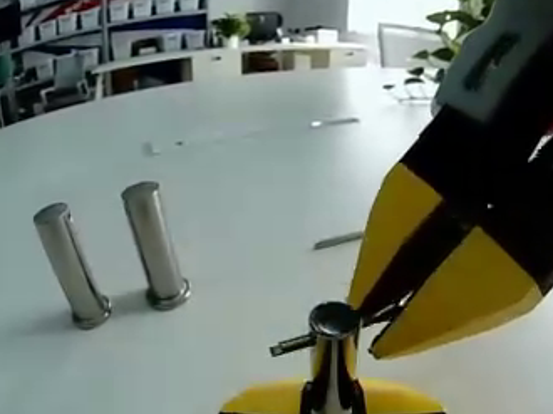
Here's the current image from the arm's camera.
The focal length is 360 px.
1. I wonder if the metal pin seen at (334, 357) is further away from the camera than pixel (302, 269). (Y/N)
N
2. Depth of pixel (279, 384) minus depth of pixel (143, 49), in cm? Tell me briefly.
Approximately -419.5 cm.
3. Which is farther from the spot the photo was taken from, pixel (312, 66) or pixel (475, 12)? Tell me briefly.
That's pixel (312, 66).
